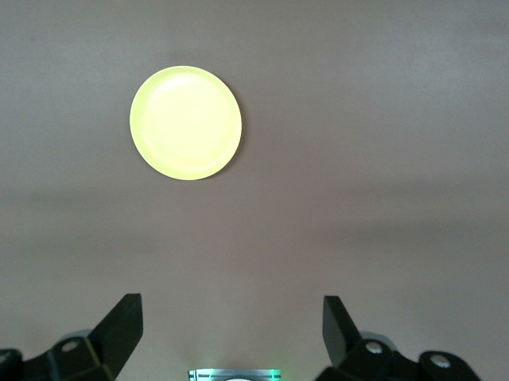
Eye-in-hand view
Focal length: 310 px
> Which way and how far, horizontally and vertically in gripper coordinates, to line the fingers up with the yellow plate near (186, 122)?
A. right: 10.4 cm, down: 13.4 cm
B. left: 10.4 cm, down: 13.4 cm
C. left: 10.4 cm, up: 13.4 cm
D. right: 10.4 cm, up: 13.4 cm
C
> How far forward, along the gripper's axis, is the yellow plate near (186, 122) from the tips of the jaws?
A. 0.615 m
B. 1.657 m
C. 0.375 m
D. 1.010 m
C
